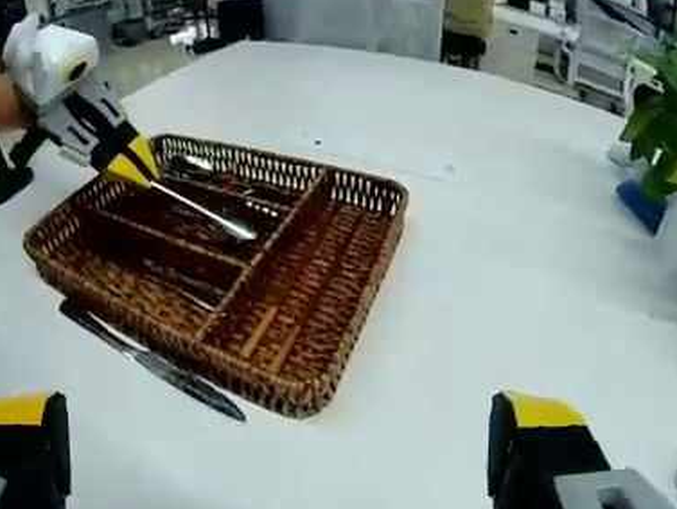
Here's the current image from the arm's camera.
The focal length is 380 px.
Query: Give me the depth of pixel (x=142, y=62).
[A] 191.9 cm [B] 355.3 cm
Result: [B] 355.3 cm
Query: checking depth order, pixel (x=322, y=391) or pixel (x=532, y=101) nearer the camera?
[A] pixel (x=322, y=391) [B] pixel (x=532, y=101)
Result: [A] pixel (x=322, y=391)
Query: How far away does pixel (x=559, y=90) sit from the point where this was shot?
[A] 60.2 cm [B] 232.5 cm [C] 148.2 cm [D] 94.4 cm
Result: [B] 232.5 cm
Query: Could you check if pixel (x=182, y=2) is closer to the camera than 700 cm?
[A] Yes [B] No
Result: [A] Yes
